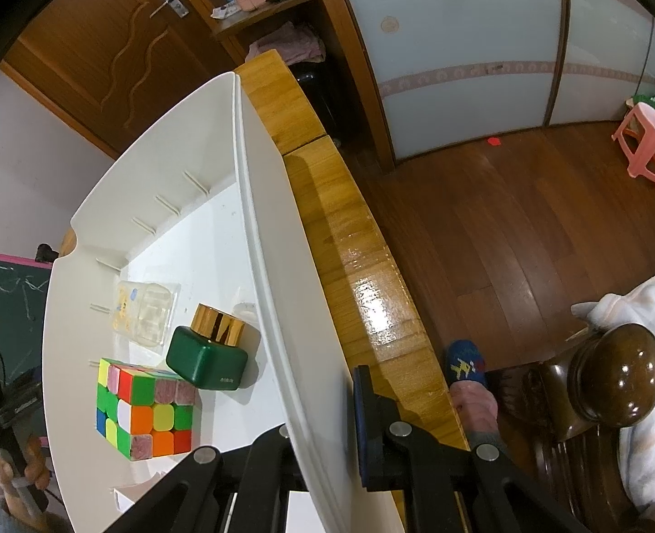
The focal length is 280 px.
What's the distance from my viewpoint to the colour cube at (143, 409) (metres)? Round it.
approx. 0.12 m

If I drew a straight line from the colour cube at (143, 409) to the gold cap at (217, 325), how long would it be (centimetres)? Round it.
approx. 7 cm

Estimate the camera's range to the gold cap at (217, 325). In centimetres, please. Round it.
approx. 14 cm

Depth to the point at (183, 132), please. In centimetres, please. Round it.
approx. 18 cm

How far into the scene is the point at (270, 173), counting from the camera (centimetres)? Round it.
approx. 13 cm

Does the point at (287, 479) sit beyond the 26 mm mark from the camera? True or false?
true

